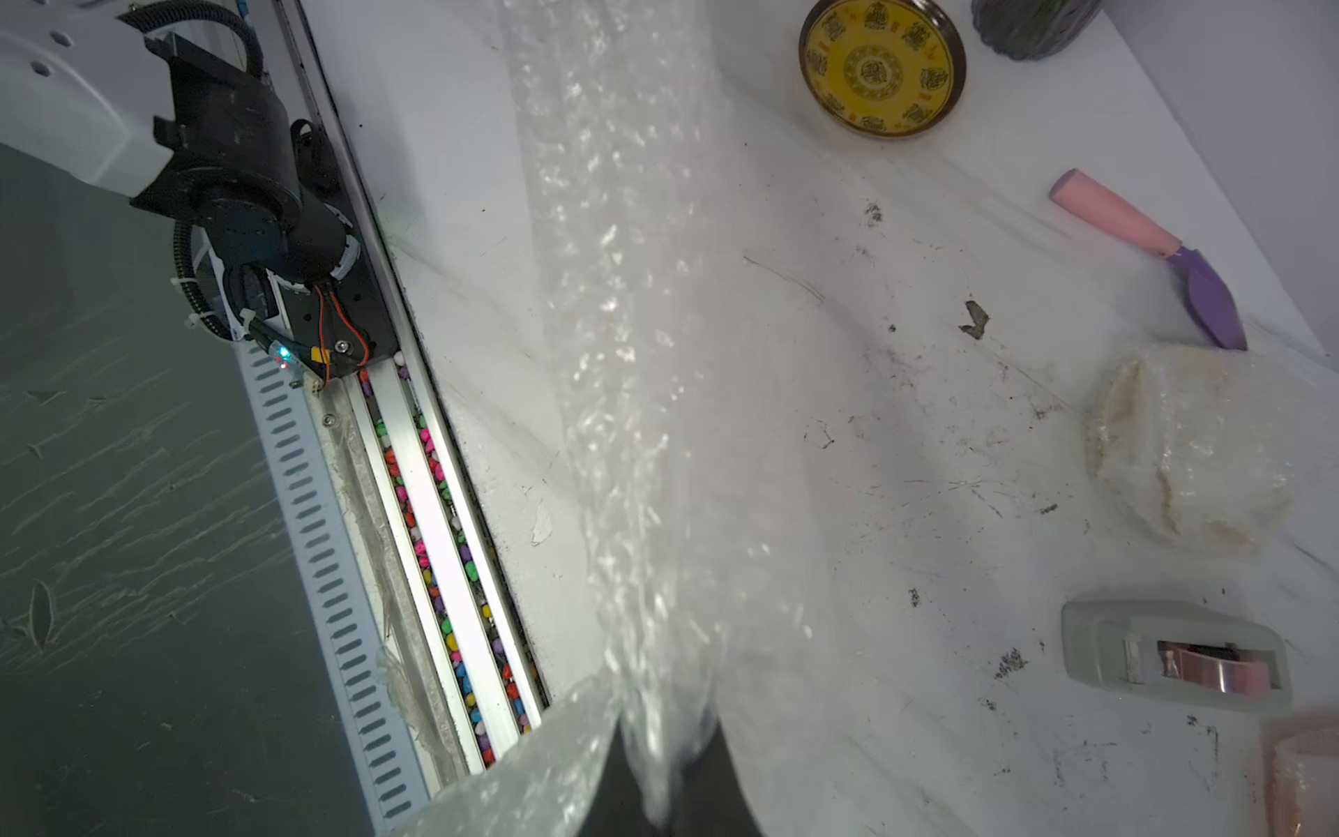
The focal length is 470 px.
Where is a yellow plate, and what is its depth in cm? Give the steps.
Pixel: (881, 50)
Opposite edges: (803, 69), (965, 69)
Apparent size = 965 - 803 = 162 px
True size: about 15.3 cm
Depth = focal length * true size / apparent size = 470 * 15.3 / 162 = 44.4 cm
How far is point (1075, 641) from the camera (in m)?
0.35
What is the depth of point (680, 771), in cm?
6.6
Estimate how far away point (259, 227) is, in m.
0.28
